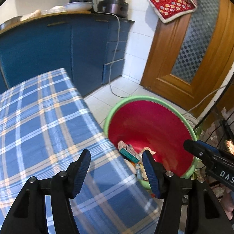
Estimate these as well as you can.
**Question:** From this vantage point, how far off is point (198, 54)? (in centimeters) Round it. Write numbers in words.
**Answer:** seventy-three centimetres

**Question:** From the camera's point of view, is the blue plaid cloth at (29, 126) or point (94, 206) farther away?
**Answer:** the blue plaid cloth at (29, 126)

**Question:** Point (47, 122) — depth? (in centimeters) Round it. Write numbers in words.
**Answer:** nineteen centimetres

